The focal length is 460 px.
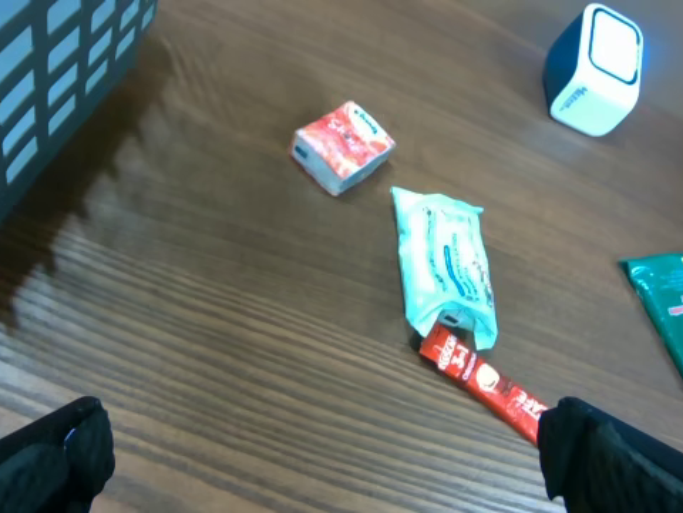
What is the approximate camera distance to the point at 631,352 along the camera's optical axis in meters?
0.409

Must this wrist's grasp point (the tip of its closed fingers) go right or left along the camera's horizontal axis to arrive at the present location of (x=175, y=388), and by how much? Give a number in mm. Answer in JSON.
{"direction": "left", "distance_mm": 89}

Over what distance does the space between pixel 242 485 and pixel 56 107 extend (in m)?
0.229

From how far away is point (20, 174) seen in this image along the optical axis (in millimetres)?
250

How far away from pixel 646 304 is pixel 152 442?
1.443ft

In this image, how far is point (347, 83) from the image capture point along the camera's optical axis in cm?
43.9

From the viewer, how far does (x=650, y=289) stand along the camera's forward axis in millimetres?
443

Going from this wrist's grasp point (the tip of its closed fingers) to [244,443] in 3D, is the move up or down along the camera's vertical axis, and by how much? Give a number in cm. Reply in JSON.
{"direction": "down", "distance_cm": 6.9}

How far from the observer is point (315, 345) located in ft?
0.976

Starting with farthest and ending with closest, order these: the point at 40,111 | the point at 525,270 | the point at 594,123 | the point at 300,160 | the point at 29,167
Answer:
the point at 594,123 → the point at 525,270 → the point at 300,160 → the point at 29,167 → the point at 40,111

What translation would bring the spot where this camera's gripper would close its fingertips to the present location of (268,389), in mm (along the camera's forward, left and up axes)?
(177, 41, -45)

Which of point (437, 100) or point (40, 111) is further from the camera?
point (437, 100)

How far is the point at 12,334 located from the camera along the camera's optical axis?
23.5 centimetres

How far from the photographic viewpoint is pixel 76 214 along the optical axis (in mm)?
278

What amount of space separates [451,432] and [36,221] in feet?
0.950

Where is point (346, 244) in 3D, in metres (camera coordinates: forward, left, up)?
(0.346, -0.004, 0.009)

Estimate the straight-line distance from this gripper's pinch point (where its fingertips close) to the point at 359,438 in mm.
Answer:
200

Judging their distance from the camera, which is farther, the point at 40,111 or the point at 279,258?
the point at 279,258

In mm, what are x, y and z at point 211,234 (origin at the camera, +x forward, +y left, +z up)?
(307, 87, 15)

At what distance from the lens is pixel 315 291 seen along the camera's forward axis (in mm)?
316

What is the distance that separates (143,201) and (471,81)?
1.291ft

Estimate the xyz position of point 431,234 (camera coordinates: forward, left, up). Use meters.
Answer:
(0.340, -0.066, 0.016)

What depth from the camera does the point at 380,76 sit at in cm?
46.6

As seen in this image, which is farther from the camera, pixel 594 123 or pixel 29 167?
pixel 594 123

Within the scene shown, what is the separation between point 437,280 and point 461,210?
0.253ft

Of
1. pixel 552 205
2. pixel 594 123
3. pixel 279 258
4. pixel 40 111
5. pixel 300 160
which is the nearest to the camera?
pixel 40 111

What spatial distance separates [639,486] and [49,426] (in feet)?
0.310
